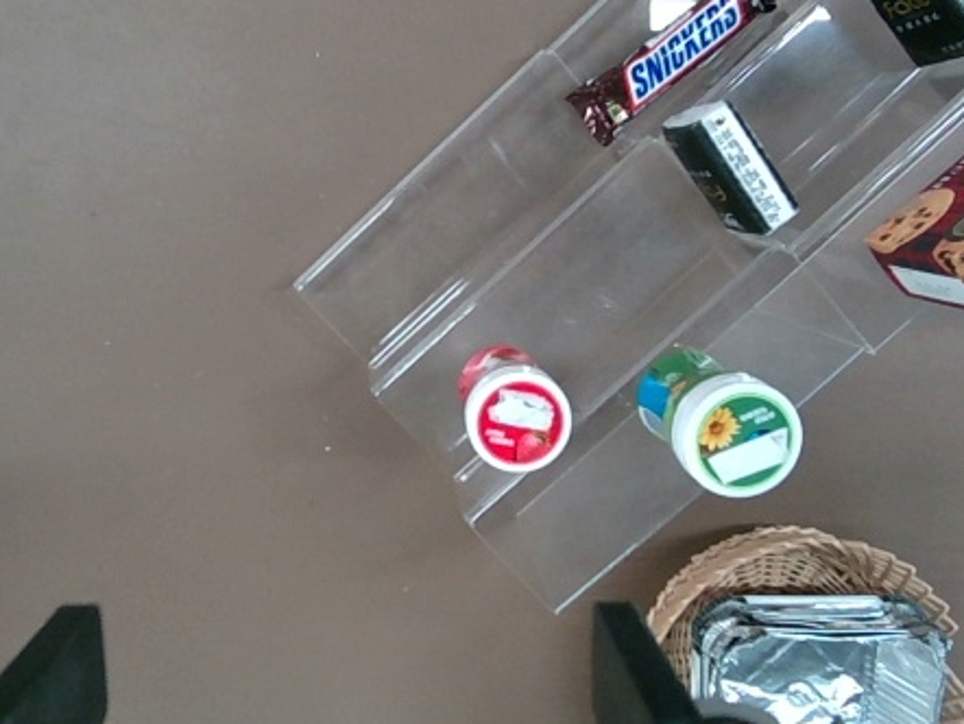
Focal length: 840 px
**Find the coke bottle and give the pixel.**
The camera can't see the coke bottle from here.

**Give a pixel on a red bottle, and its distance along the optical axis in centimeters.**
520,411, 43.6cm

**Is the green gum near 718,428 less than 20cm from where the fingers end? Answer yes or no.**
no

